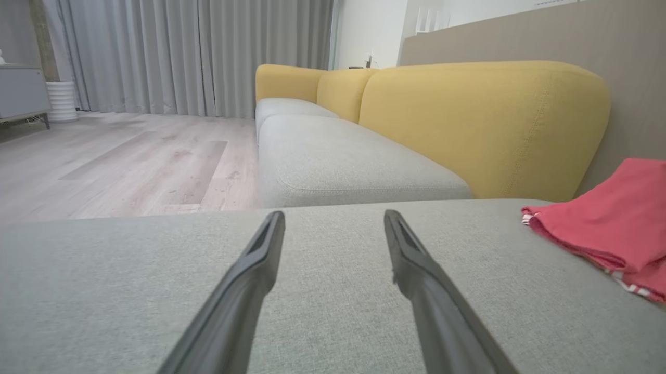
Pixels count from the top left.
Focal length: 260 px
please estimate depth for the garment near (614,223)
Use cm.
31.6

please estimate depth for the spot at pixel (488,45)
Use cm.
104.0

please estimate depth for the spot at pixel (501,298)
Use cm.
22.8

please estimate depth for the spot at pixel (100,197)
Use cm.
107.8

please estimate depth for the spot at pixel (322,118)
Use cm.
137.4

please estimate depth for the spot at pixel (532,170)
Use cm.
64.3

